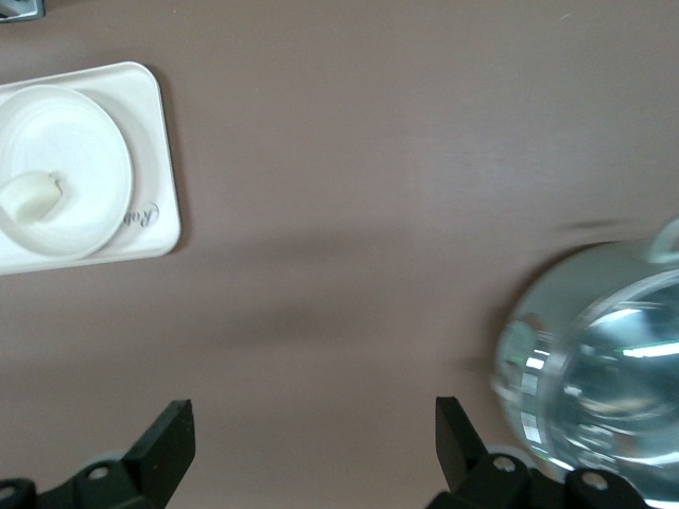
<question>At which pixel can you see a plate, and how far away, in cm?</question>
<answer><75, 160>, 48.3 centimeters</answer>
